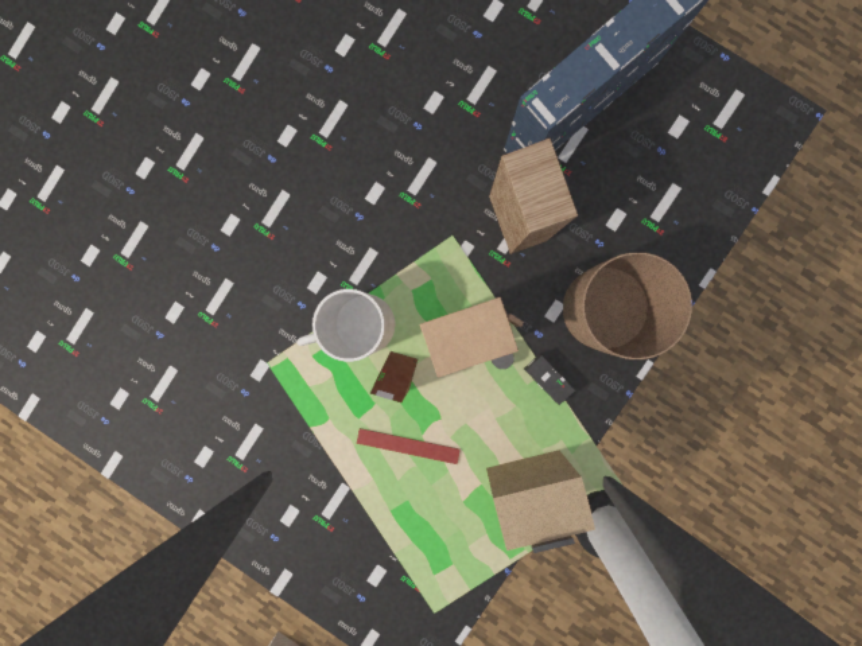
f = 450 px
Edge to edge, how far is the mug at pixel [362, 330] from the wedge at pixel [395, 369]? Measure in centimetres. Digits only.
1.0

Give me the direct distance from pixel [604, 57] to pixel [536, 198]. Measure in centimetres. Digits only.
16.8

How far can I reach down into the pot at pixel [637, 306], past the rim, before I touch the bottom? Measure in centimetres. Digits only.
10.5

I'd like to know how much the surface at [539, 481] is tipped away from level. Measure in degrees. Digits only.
88

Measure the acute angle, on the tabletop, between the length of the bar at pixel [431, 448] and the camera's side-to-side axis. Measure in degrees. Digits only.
11

